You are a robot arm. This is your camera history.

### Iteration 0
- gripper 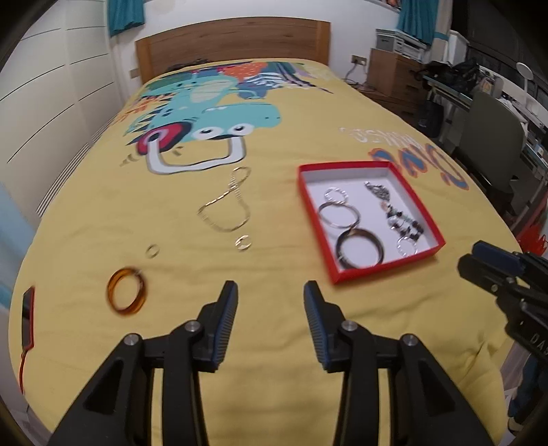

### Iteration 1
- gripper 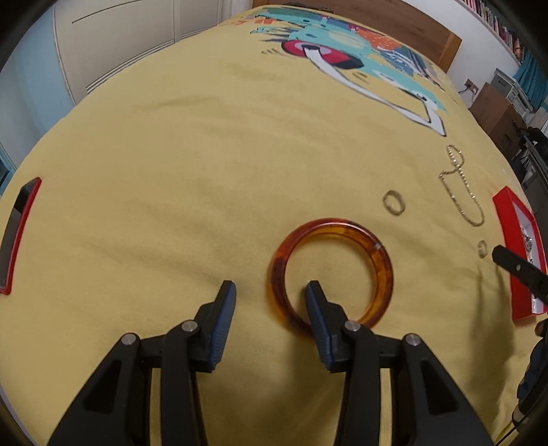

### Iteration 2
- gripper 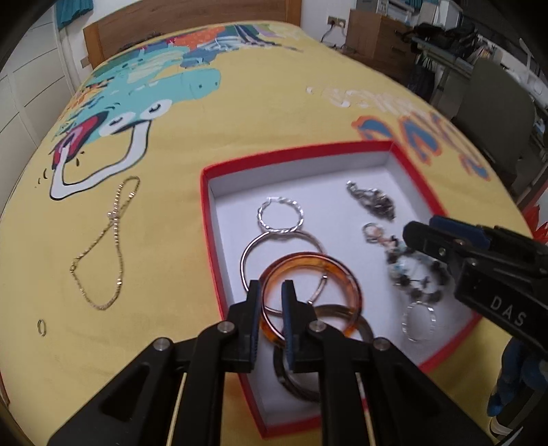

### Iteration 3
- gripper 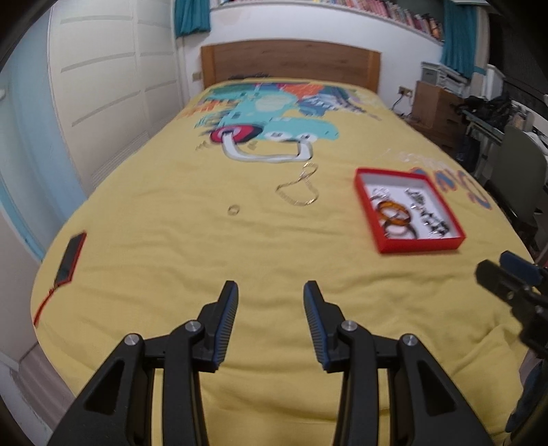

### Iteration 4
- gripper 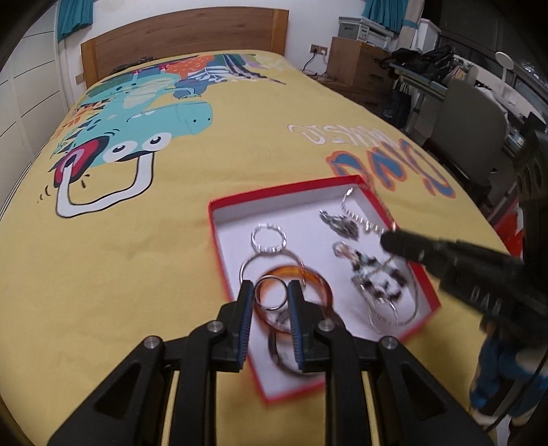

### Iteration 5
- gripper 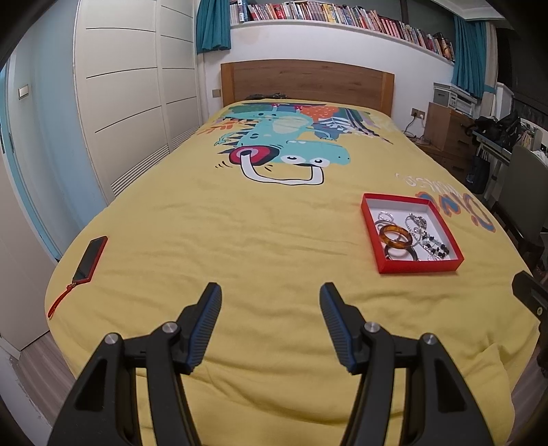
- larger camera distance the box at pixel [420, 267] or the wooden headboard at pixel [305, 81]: The wooden headboard
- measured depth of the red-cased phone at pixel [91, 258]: 387mm
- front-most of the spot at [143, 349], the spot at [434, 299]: The spot at [143, 349]
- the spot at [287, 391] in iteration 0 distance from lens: 183mm
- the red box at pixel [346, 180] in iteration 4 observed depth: 267mm
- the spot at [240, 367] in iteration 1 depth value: 94mm
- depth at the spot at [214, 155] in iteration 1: 152mm
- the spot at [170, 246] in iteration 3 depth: 336mm
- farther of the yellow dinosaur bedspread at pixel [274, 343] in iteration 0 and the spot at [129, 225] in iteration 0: The spot at [129, 225] in iteration 0
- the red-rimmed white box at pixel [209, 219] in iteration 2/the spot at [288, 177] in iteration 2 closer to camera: The red-rimmed white box at pixel [209, 219] in iteration 2
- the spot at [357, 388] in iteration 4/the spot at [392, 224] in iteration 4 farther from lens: The spot at [392, 224] in iteration 4
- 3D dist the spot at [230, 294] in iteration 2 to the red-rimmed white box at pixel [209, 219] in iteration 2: 57mm
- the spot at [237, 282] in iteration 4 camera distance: 207mm
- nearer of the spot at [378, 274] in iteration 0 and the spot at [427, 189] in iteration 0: The spot at [378, 274] in iteration 0
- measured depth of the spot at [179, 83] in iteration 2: 370mm
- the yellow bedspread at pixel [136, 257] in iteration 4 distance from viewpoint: 209mm
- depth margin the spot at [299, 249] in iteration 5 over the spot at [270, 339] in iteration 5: 122mm
